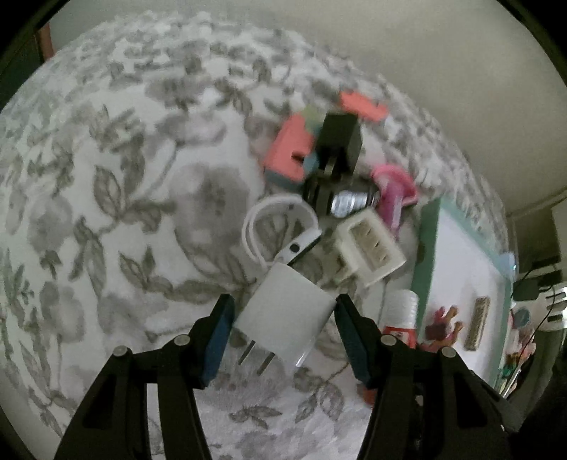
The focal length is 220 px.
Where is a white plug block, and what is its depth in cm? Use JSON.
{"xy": [284, 317], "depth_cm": 10.5}
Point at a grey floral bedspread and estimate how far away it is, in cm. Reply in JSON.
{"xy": [134, 142], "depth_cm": 14.6}
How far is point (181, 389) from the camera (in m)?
0.054
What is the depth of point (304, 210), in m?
0.156
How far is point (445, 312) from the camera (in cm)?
19.2
